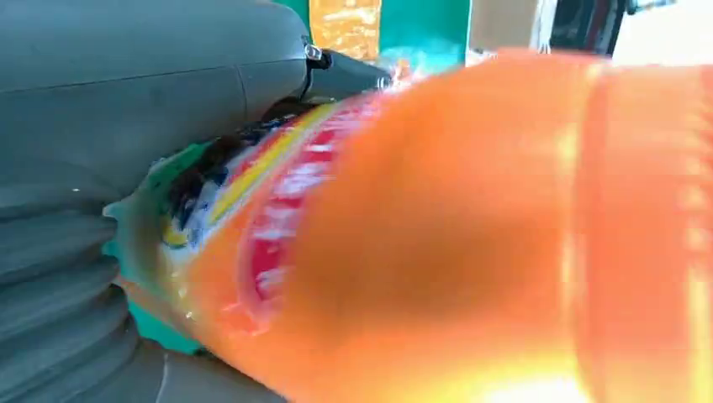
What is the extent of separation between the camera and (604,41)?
65.89 inches

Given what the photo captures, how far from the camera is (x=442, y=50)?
643 mm

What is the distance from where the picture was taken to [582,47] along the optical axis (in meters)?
1.720
